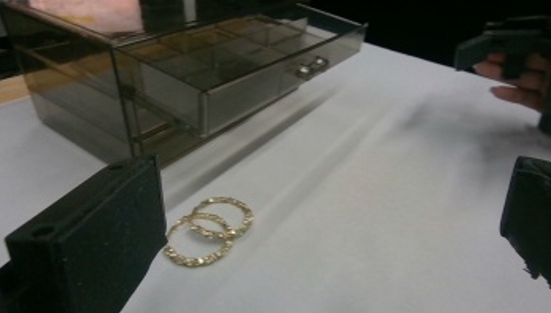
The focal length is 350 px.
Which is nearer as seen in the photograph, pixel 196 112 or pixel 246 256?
pixel 196 112

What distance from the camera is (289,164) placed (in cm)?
30.6

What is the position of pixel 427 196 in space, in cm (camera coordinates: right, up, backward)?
(13.0, -3.4, -28.6)

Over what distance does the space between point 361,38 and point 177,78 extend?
218mm

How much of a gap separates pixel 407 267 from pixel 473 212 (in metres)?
0.095

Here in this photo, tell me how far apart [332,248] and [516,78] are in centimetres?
27.4

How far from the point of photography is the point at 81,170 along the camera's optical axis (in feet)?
0.917

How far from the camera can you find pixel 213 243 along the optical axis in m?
0.231

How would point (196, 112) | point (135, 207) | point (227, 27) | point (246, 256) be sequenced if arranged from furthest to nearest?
1. point (227, 27)
2. point (246, 256)
3. point (196, 112)
4. point (135, 207)

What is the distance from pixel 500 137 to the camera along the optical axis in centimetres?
37.8

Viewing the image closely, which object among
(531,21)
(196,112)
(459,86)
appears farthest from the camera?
(459,86)

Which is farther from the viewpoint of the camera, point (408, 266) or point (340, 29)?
point (340, 29)

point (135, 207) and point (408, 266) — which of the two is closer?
point (135, 207)

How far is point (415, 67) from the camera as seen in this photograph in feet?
1.734

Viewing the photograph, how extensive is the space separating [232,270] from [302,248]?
1.92 inches

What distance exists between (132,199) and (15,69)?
6.861 ft

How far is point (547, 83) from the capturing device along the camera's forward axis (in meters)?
0.324

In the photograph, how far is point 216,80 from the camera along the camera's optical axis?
282mm

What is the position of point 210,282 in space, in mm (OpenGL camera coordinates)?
(-39, -75, -209)

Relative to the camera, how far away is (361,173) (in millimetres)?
303

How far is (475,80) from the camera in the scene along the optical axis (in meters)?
0.506

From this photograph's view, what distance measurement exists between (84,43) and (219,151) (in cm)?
13.1

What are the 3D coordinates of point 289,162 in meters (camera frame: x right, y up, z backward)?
(0.013, -0.006, -0.309)
